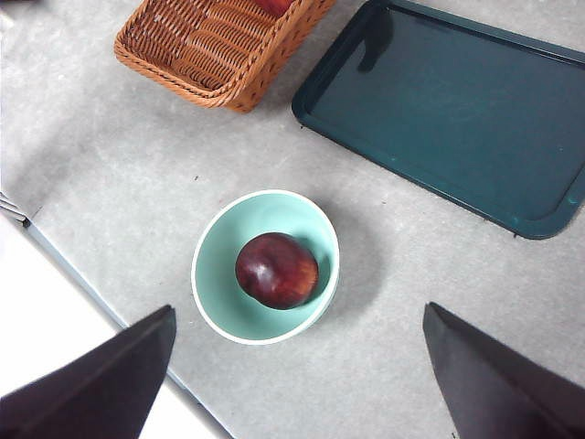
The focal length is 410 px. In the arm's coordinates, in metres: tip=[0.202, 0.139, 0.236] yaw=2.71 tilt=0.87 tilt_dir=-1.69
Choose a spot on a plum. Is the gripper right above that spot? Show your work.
Plum: at (276, 269)
Spot straight below the gripper: (398, 377)
Gap right in the image ≈ -0.073 m
Gap up in the image ≈ 0.071 m
Image right, in the arm's axes = (cos(yaw), sin(yaw)) = (cos(2.71), sin(2.71)) = (-0.908, 0.418)
Image up, in the arm's axes = (-sin(yaw), cos(yaw)) = (-0.418, -0.908)
Move = gap right × image right + gap up × image up = -0.073 × (-0.908, 0.418) + 0.071 × (-0.418, -0.908) = (0.037, -0.095) m
New position = tip + move = (0.202, 0.139) + (0.037, -0.095) = (0.239, 0.044) m
Distance to move = √(0.037² + (-0.095)²) = 0.102 m
Lined up (within 0.02 m)? 0.102 ≥ 0.02, so no
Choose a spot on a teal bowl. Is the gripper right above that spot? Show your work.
Teal bowl: at (212, 289)
Spot straight below the gripper: (398, 377)
Gap right in the image ≈ -0.137 m
Gap up in the image ≈ 0.066 m
Image right, in the arm's axes = (cos(yaw), sin(yaw)) = (cos(2.71), sin(2.71)) = (-0.908, 0.418)
Image up, in the arm's axes = (-sin(yaw), cos(yaw)) = (-0.418, -0.908)
Move = gap right × image right + gap up × image up = -0.137 × (-0.908, 0.418) + 0.066 × (-0.418, -0.908) = (0.097, -0.117) m
New position = tip + move = (0.202, 0.139) + (0.097, -0.117) = (0.299, 0.022) m
Distance to move = √(0.097² + (-0.117)²) = 0.152 m
Lined up (within 0.02 m)? 0.152 ≥ 0.02, so no
